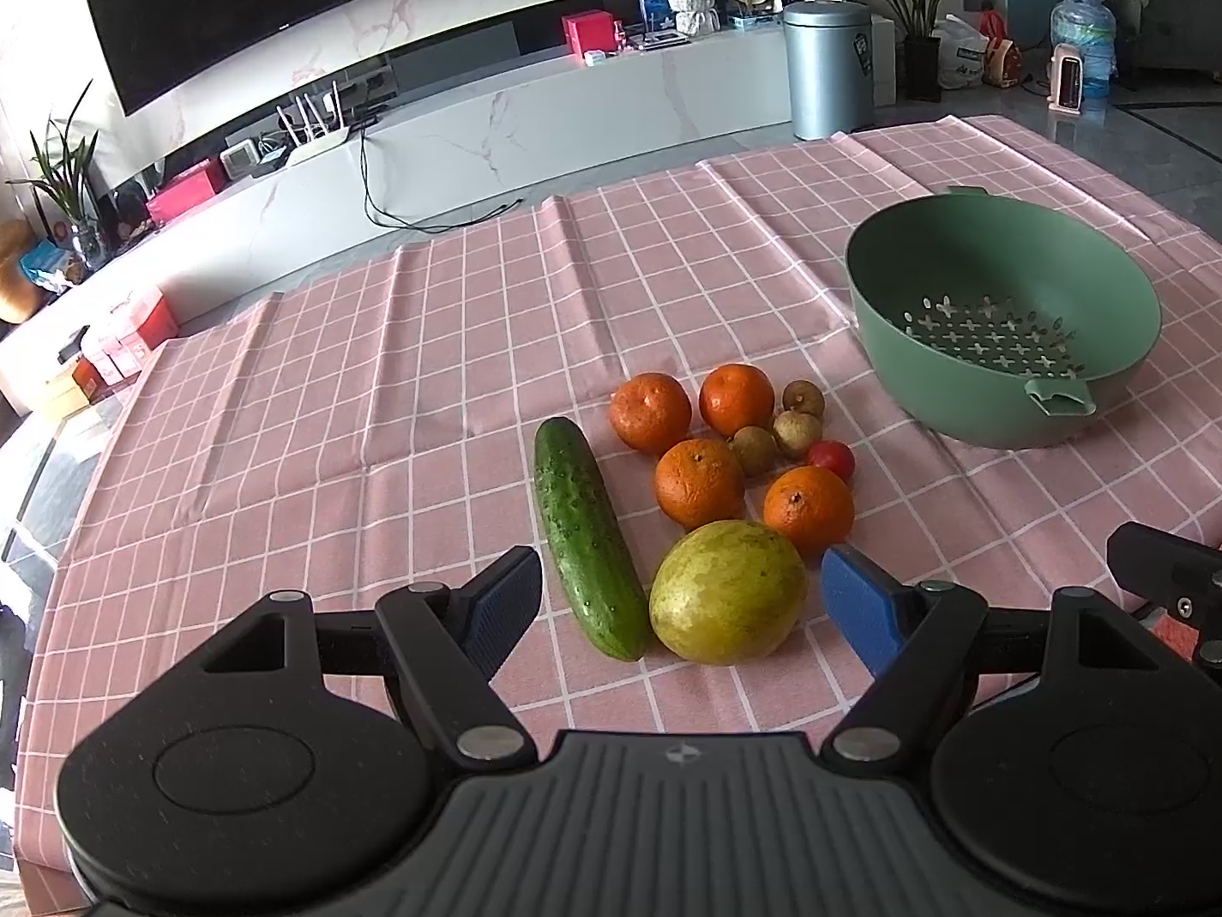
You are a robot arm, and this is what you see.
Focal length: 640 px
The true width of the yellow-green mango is 61mm.
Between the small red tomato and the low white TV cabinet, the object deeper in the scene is the low white TV cabinet.
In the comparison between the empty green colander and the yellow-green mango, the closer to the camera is the yellow-green mango.
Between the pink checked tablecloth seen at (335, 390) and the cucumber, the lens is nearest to the cucumber.
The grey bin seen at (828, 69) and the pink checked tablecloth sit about 1524mm from each other.
